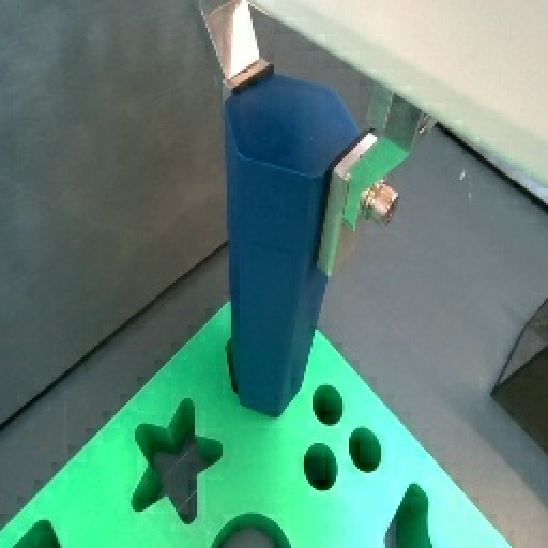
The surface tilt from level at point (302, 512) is 1 degree.
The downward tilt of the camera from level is 52 degrees.
